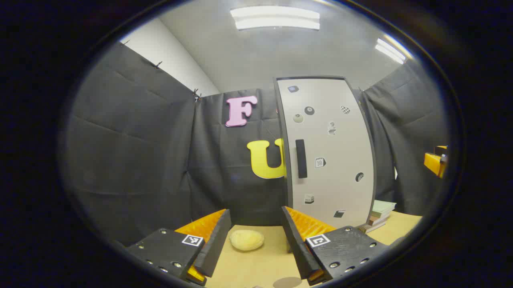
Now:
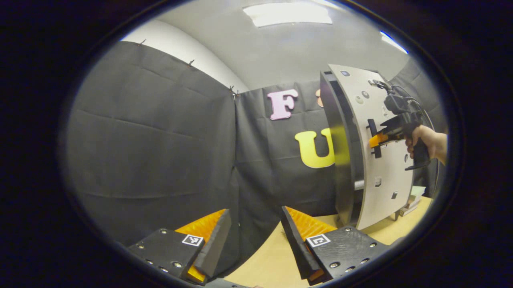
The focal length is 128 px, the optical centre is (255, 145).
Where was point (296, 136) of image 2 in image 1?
[248, 144]
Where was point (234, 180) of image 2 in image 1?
[186, 185]
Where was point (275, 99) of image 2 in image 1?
[233, 106]
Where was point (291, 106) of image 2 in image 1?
[248, 113]
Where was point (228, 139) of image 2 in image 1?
[182, 143]
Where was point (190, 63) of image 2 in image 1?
[158, 65]
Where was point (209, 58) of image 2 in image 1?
[184, 58]
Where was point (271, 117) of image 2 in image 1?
[227, 124]
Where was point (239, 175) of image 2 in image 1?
[191, 180]
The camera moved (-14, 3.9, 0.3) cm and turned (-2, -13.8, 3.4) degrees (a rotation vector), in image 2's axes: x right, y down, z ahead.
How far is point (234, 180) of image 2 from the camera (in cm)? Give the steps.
In image 1: (186, 185)
Lens distortion: too large to triangulate
Depth by eye ≈ 102.4 cm
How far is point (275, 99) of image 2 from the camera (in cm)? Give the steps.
In image 1: (233, 106)
Lens distortion: too large to triangulate
Depth by eye ≈ 114.3 cm
